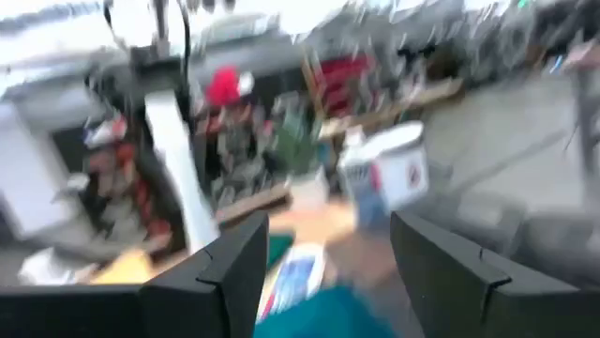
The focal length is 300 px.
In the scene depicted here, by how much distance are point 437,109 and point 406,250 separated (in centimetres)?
558.1

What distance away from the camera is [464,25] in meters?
4.843

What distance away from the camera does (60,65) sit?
13.614 feet

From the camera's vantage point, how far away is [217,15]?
4723 mm

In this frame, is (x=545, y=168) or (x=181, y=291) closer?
(x=181, y=291)

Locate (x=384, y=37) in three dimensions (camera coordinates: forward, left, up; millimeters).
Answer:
(4988, -1375, 2195)

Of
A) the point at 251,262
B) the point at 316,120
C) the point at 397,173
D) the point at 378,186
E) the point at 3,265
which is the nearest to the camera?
the point at 251,262

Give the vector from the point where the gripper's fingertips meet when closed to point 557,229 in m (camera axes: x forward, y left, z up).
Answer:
(0.172, -0.229, -0.037)

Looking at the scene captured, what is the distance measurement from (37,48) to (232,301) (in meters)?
5.415

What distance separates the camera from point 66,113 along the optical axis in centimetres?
441.9

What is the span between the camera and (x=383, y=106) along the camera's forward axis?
9.204ft

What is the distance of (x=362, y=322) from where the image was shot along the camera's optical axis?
0.964 feet

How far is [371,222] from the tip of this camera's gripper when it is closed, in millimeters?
388

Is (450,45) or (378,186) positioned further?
(450,45)

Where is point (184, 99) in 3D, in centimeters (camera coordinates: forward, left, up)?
(34.1, 13.2, 7.9)

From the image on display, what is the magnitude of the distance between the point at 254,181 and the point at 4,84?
425.8 cm

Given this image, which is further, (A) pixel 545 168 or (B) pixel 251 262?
(A) pixel 545 168

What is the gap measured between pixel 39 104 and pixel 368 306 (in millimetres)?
5733

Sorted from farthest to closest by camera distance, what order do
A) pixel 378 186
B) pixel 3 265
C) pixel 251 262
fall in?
pixel 3 265 > pixel 378 186 > pixel 251 262

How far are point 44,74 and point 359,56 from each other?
15.185 feet

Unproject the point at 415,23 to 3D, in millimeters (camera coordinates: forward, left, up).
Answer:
(4946, -1874, 2412)

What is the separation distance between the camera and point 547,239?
287 millimetres

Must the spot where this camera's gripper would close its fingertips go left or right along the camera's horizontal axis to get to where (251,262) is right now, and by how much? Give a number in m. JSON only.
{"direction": "left", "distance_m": 0.024}

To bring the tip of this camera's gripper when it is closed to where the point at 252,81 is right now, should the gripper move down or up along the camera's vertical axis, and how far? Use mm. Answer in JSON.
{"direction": "up", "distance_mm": 1460}

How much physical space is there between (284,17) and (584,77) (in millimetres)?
3987

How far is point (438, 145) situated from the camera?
3.883m

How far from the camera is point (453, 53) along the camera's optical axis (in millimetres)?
4932
